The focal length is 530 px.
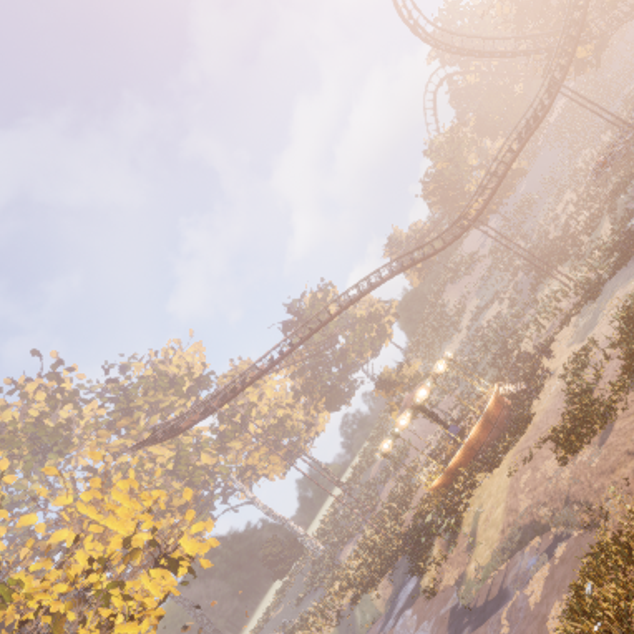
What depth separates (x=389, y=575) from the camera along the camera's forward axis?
3199cm

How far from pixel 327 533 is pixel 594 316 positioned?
50.0 metres

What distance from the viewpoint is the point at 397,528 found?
34565 mm

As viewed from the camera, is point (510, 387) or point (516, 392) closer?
point (510, 387)

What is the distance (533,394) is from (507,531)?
29.6ft

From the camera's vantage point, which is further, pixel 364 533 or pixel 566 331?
pixel 364 533

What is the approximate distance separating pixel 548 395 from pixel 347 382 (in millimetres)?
43421

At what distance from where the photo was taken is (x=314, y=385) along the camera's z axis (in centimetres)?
6802

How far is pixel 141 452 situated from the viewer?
5958cm

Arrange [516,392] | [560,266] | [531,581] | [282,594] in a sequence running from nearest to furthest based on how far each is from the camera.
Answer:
[531,581]
[516,392]
[560,266]
[282,594]

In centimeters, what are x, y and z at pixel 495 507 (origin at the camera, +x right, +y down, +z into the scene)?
(713, 751, 2023)

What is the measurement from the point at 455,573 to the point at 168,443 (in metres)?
46.0

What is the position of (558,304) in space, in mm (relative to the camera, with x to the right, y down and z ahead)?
(17336, -883, 35825)

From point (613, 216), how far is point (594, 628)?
3775 cm

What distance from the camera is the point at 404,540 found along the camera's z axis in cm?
3035

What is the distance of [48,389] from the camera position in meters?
67.9

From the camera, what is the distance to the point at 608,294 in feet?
82.6

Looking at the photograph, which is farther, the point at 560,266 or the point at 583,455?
the point at 560,266

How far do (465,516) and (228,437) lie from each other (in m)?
42.6

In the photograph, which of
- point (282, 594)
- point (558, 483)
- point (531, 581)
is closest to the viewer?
point (531, 581)

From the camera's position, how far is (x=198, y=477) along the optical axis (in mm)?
57874

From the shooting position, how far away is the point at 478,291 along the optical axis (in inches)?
2672

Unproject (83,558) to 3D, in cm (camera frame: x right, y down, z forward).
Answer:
(-661, 703, 1661)
